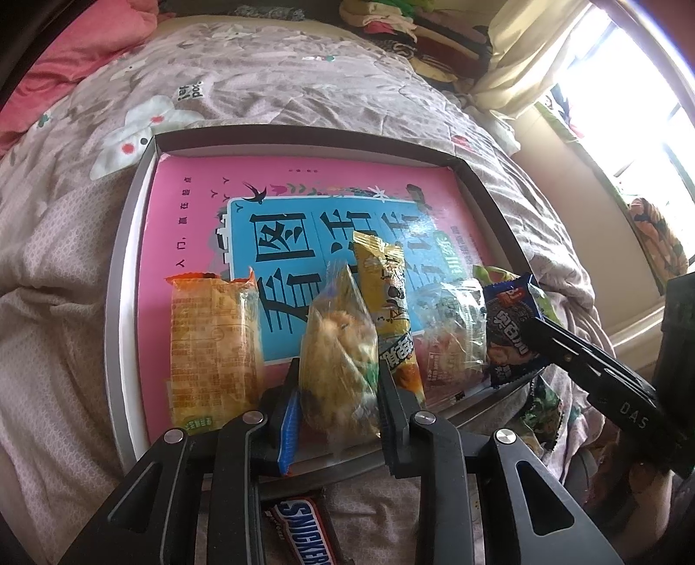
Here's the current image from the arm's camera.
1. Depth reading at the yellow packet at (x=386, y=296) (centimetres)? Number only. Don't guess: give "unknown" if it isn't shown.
13.8
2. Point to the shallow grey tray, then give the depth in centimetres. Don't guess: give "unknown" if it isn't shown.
(x=130, y=270), 11.3 cm
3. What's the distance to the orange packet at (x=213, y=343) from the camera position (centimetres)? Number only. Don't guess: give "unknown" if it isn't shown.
10.5
